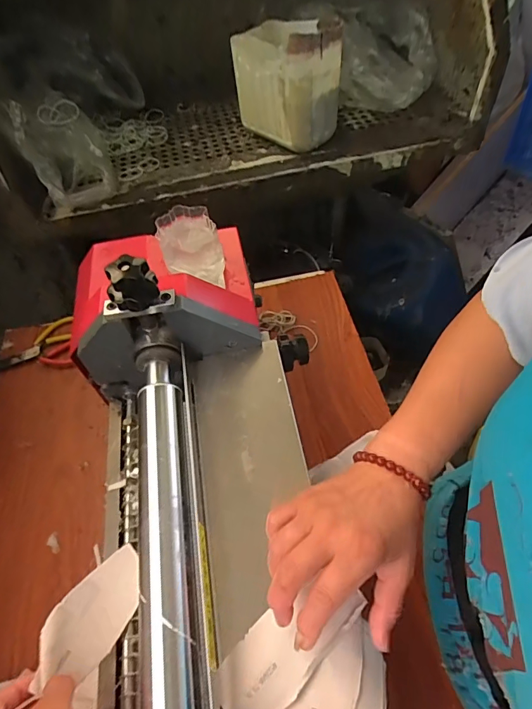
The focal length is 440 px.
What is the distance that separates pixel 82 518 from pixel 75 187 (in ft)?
2.128

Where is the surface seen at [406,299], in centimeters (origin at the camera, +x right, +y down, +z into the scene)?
(38.3, -15.1, 118.4)

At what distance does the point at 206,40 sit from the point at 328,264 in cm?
65.5

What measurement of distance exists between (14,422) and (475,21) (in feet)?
3.911

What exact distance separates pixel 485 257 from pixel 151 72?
119.8 centimetres

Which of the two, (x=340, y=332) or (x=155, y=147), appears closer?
(x=340, y=332)

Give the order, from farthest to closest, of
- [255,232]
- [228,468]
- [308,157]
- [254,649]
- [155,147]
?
[255,232], [155,147], [308,157], [228,468], [254,649]

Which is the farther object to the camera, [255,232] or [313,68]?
[255,232]

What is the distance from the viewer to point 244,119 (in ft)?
3.088

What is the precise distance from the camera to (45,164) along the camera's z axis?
809mm

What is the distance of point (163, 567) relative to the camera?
335 mm

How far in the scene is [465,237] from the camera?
154.2 centimetres

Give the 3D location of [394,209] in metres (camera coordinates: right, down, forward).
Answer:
(0.372, -0.417, 1.256)

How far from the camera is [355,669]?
320mm

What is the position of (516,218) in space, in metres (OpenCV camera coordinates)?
(0.876, -0.475, 1.522)

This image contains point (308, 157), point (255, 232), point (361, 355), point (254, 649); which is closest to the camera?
point (254, 649)

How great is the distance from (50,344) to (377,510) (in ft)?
2.117

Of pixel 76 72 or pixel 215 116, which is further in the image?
pixel 215 116

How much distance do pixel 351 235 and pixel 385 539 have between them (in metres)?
1.096

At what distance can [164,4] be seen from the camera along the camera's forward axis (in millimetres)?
1073

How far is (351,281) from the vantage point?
1.274 m

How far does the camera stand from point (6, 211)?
31.74 inches

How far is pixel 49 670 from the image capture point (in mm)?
346
